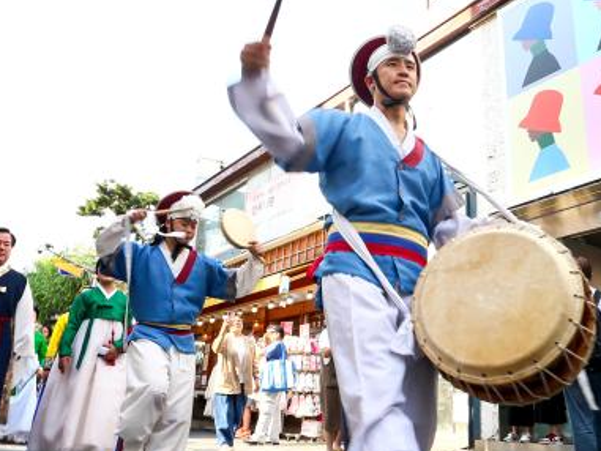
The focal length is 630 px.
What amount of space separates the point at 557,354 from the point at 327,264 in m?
0.83

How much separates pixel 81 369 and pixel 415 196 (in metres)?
4.47

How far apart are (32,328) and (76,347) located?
395 mm

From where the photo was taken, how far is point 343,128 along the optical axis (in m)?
2.28

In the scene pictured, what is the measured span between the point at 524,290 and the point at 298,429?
1042 centimetres

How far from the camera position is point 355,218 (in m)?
2.20

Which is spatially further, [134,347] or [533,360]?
[134,347]

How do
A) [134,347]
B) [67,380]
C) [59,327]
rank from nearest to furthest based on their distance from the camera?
[134,347], [67,380], [59,327]

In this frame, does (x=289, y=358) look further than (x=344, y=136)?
Yes

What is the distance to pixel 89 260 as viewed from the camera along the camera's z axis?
32648 mm

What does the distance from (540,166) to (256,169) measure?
10.4 m

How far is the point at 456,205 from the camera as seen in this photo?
248cm

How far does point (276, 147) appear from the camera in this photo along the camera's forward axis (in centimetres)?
217

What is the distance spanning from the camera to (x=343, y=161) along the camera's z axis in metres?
2.27

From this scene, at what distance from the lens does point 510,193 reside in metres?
9.01

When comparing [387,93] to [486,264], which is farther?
[387,93]

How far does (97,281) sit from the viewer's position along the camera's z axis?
235 inches

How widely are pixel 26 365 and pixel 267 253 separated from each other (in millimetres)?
9762

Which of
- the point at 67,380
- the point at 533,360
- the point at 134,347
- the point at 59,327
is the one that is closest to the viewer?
the point at 533,360

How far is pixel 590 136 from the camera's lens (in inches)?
314

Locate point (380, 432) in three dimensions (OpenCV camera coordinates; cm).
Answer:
(23, 60, 178)

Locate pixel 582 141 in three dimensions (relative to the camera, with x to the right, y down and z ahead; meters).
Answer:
(3.77, -1.14, 8.08)

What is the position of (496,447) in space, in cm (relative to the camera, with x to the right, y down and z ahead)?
(245, 278, 756)
